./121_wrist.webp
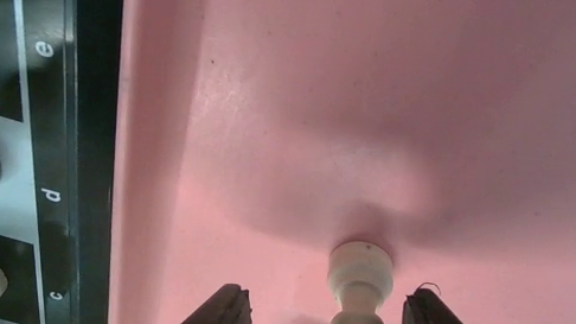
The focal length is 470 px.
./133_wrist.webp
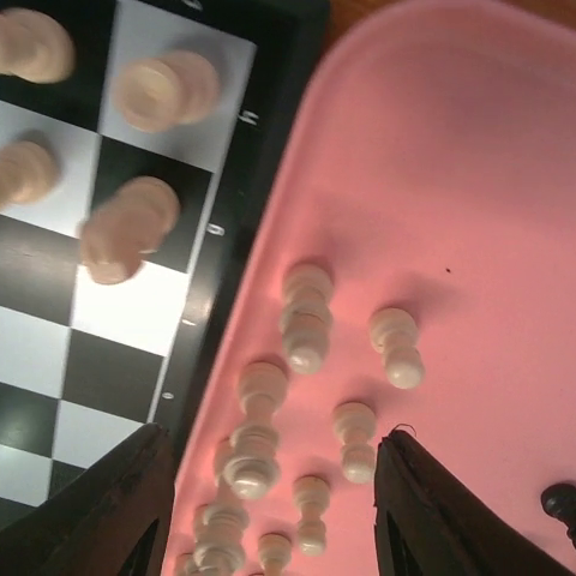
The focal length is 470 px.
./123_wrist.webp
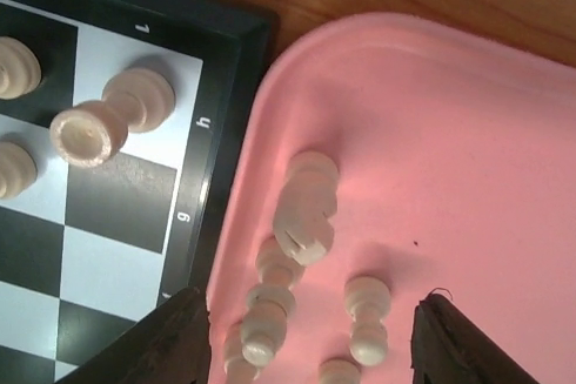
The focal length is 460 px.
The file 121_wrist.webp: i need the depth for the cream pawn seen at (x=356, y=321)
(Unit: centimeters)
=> 9.3cm
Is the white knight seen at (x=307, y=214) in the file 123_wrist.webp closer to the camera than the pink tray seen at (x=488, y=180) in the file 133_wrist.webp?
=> yes
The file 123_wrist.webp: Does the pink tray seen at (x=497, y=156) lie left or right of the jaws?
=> right
